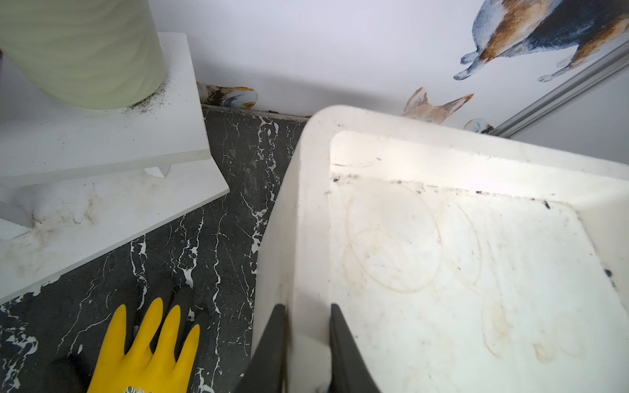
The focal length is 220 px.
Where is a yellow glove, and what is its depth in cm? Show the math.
Location: (146, 350)
Endpoints: (104, 340), (193, 363)
Size in the image = √((193 - 104)² + (363 - 340)²) = 92 px
Real size ≈ 9.7 cm
Depth = focal length · real size / size in the image = 220 · 9.7 / 92 = 23.2 cm
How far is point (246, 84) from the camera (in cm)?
38.6
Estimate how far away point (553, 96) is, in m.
0.475
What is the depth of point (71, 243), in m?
0.269
